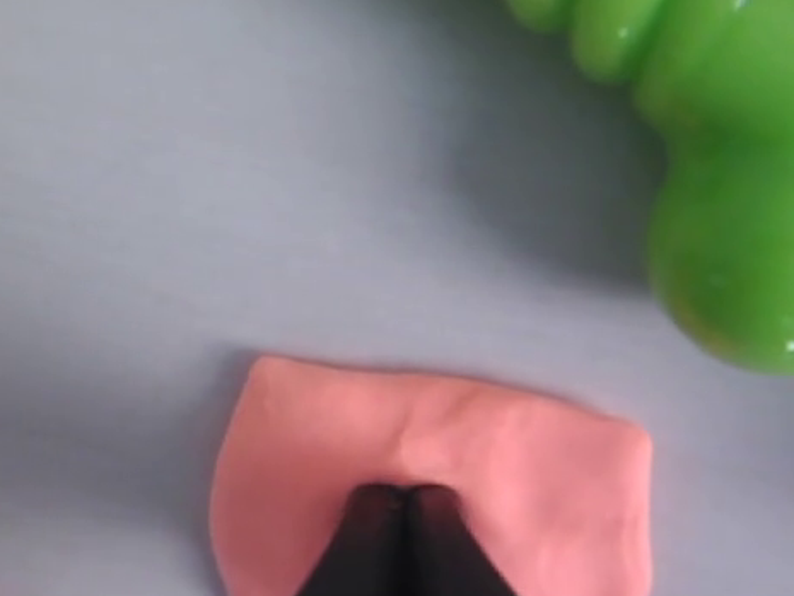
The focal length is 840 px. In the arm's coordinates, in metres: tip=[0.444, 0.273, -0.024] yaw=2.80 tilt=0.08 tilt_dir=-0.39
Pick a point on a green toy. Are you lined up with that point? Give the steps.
Green toy: pixel (782, 58)
Spot straight below the gripper: (405, 550)
Error right in the image ~ 0.032 m
Error up in the image ~ 0.069 m
Image right, in the arm's axes = (cos(yaw), sin(yaw)) = (cos(2.80), sin(2.80)) = (-0.942, 0.335)
Image up, in the arm's axes = (-sin(yaw), cos(yaw)) = (-0.335, -0.942)
Move = error right * image right + error up * image up = 0.032 * (-0.942, 0.335) + 0.069 * (-0.335, -0.942) = (-0.053, -0.054) m
Goal = tip + move = (0.444, 0.273) + (-0.053, -0.054) = (0.391, 0.219) m
Length of the move = sqrt((-0.053)**2 + (-0.054)**2) = 0.076 m
Lined up (within 0.02 m)? 0.076 >= 0.02, so no
